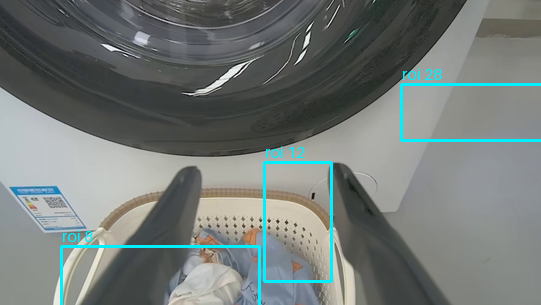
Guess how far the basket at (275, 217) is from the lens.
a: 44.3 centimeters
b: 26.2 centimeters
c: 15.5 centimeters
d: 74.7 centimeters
a
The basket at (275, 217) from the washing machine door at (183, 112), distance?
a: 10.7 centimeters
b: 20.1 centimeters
b
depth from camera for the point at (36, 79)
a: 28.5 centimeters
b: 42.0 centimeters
a
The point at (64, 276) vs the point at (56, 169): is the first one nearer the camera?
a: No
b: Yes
b
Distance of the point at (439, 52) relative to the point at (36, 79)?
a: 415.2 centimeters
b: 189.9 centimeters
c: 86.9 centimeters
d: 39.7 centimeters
d
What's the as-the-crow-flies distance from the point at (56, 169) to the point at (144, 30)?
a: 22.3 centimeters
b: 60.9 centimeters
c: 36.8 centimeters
a
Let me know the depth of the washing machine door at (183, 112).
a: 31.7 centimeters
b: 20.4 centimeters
a
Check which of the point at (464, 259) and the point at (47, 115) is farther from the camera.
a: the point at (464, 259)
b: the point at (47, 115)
a
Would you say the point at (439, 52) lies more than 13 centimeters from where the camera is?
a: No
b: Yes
b
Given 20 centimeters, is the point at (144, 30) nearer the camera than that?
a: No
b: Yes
a
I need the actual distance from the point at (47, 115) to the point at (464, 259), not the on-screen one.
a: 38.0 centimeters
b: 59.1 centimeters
b
